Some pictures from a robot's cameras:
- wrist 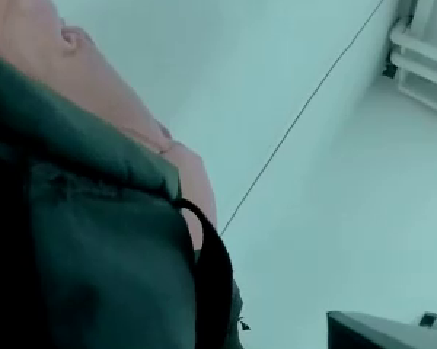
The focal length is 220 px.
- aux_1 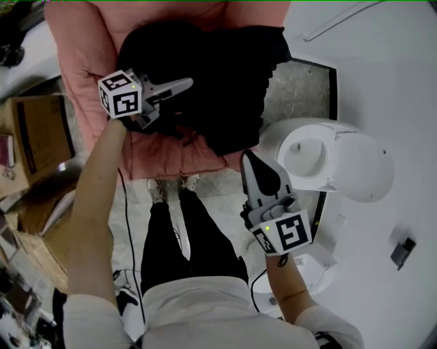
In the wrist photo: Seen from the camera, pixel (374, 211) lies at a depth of 1.067 m.
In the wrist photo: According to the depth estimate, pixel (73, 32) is 0.189 m from the camera.
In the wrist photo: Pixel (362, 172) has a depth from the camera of 1.194 m.
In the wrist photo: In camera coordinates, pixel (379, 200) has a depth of 1.089 m.
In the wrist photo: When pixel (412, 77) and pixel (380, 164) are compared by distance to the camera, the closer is pixel (380, 164).
